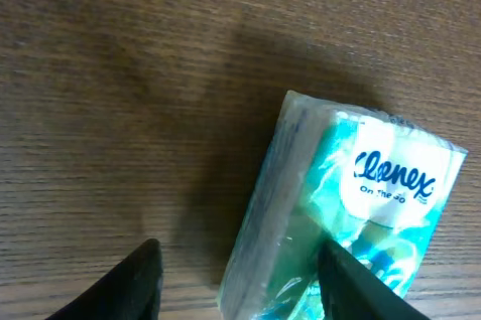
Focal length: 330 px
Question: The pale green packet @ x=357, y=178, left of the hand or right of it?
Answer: right

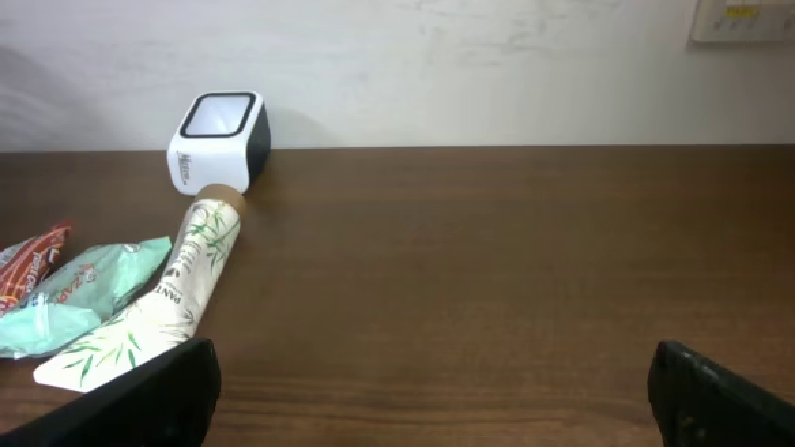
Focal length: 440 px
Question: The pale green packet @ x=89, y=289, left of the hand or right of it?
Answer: left

